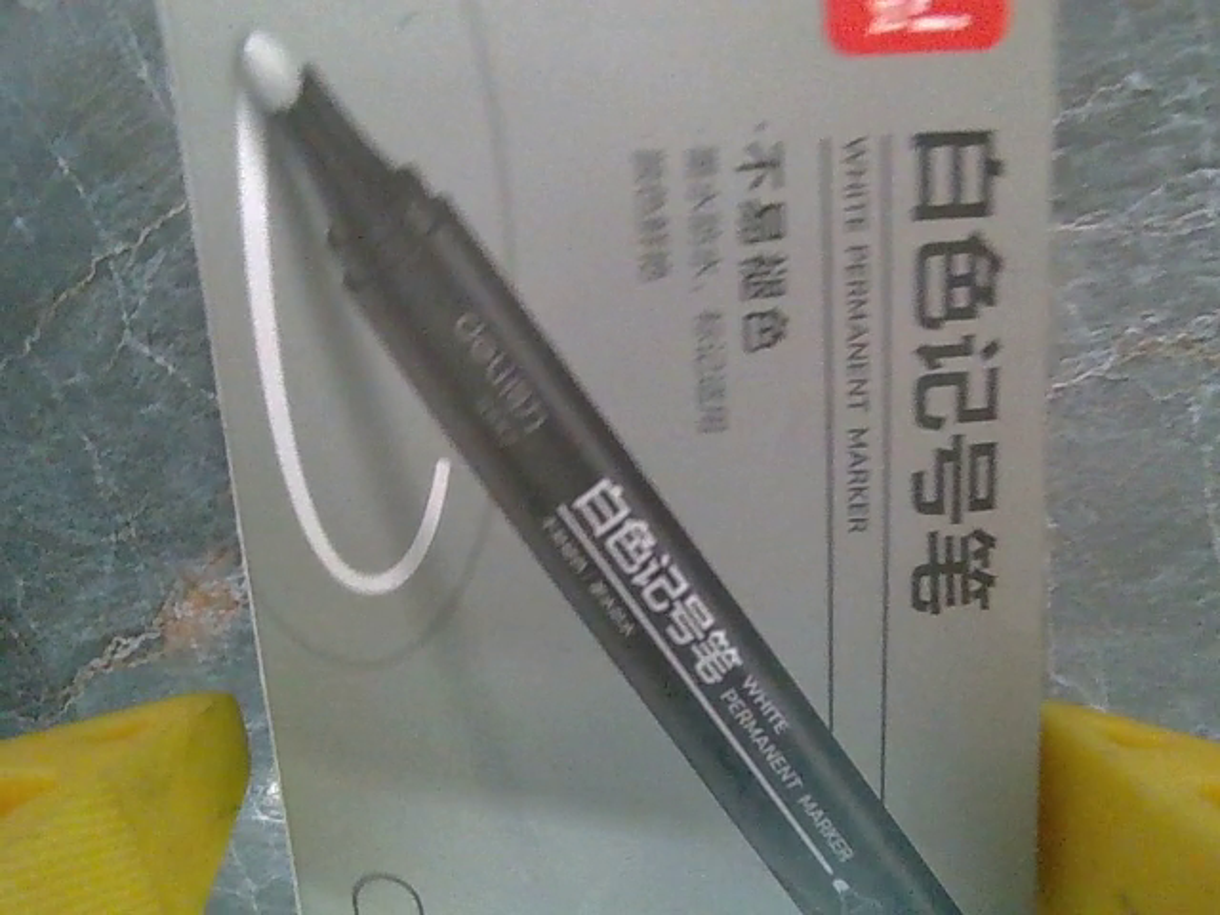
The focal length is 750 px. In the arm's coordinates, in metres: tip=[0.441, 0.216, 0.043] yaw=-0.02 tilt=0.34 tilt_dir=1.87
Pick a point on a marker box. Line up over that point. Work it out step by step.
Marker box: at (630, 479)
Spot straight below the gripper: (620, 731)
Error right in the image ~ 0.002 m
Error up in the image ~ 0.035 m
Image right, in the arm's axes = (cos(yaw), sin(yaw)) = (cos(-0.02), sin(-0.02)) = (1.000, -0.020)
Image up, in the arm's axes = (-sin(yaw), cos(yaw)) = (0.020, 1.000)
Move = error right * image right + error up * image up = 0.002 * (1.000, -0.020) + 0.035 * (0.020, 1.000) = (0.003, 0.035) m
Goal = tip + move = (0.441, 0.216) + (0.003, 0.035) = (0.444, 0.251) m
Length of the move = sqrt(0.003**2 + 0.035**2) = 0.035 m
Already lined up (within 0.02 m)? 0.035 >= 0.02, so no
